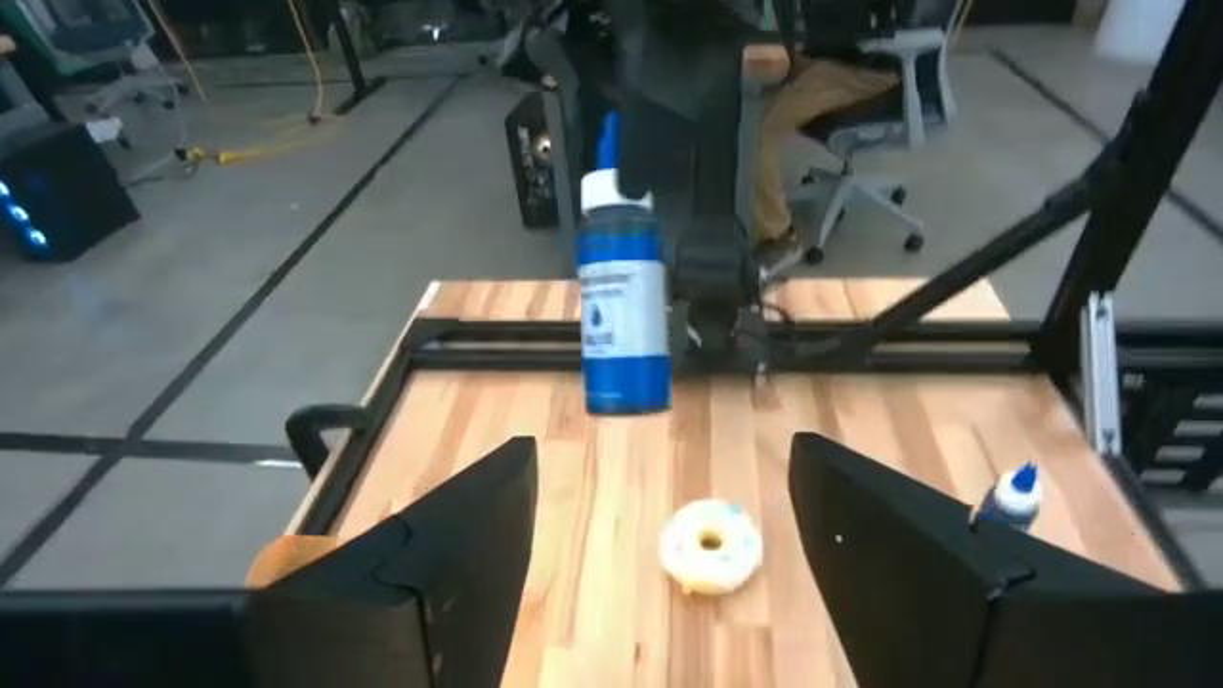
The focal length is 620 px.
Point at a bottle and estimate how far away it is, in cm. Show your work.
Position in the image: (622, 287)
Opposite edges: (615, 115), (628, 413)
Apparent span = √((628 − 615)² + (413 − 115)²) = 298 px
Actual span ≈ 12.0 cm
Distance = focal length × actual span / apparent span = 620 × 12.0 / 298 = 25.0 cm
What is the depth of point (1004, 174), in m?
2.791
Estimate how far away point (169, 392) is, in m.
2.105
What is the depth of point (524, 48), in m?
0.301
